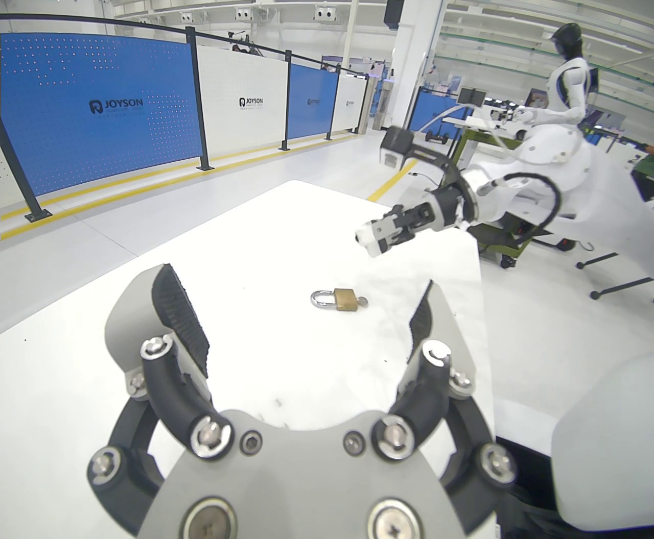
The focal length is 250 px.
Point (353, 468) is 22 cm above the tabletop.
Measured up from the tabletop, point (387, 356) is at 0 cm.
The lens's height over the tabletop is 29 cm.
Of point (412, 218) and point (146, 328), point (146, 328) is higher.
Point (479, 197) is 20 cm above the tabletop.
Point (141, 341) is 21 cm above the tabletop.
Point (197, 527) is 22 cm above the tabletop.
